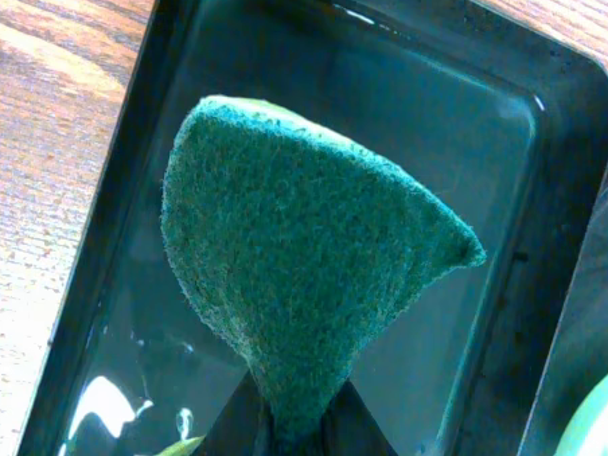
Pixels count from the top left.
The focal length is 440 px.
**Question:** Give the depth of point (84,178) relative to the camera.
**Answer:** 0.176 m

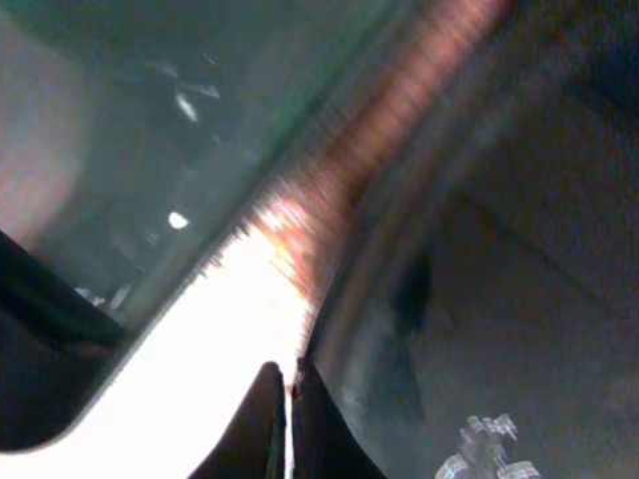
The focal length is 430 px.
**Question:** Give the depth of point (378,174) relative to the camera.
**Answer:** 0.102 m

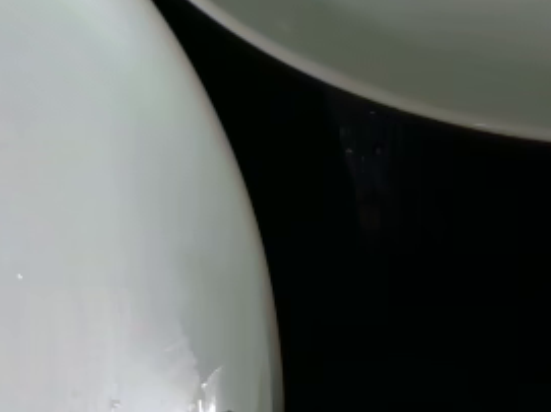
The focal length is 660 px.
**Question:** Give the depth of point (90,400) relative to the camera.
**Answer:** 0.114 m

